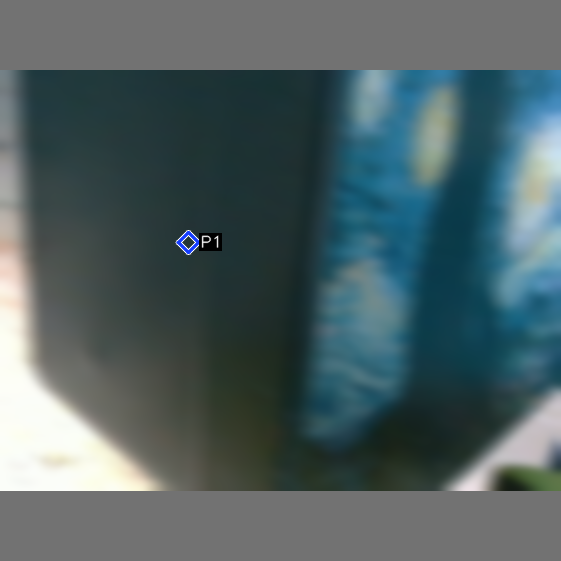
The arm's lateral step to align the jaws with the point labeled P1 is 0.5 centimeters left.
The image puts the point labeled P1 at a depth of 6.9 centimeters.
